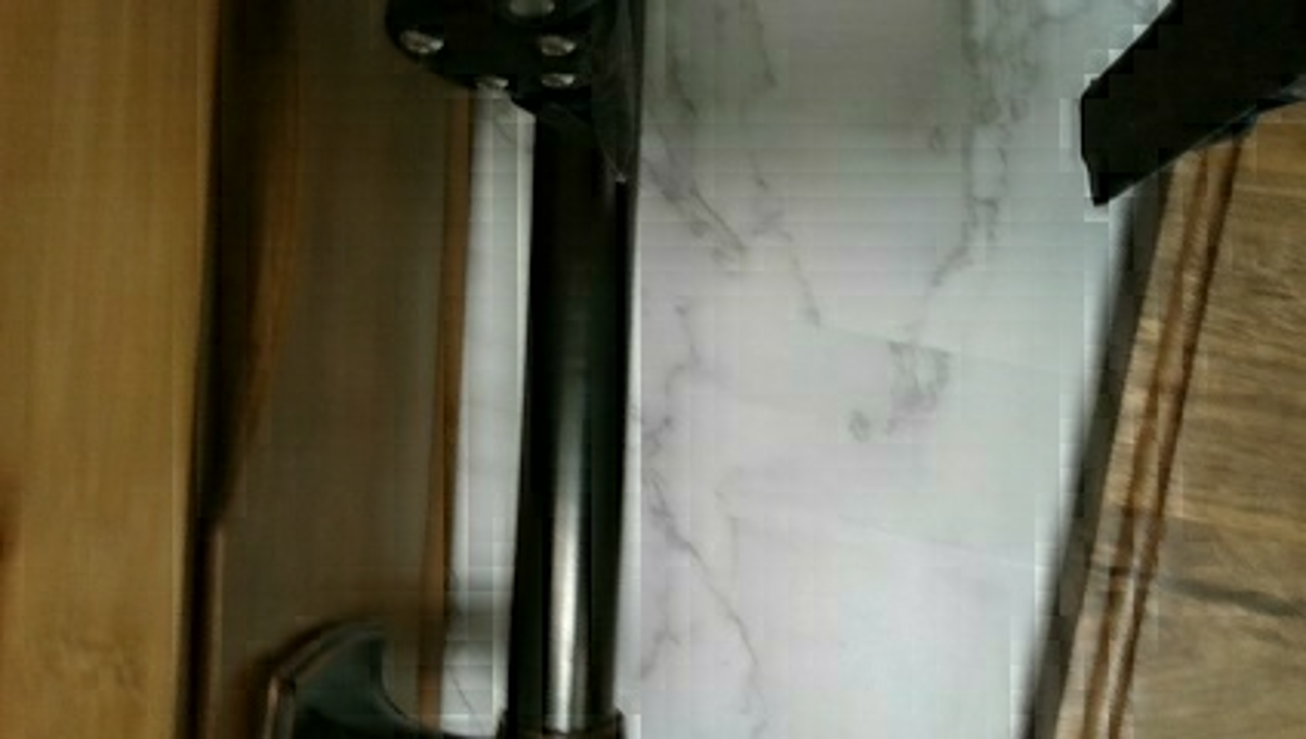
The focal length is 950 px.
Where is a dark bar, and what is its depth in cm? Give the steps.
Position in the image: (583, 210)
Edges: (525, 432), (624, 435)
Apparent span = √((624 - 525)² + (435 - 432)²) = 99 px
Actual span ≈ 1.9 cm
Distance from the camera = focal length × actual span / apparent span = 950 × 1.9 / 99 = 18.2 cm
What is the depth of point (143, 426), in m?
0.14
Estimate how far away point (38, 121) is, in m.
0.15
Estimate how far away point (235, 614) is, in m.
0.16
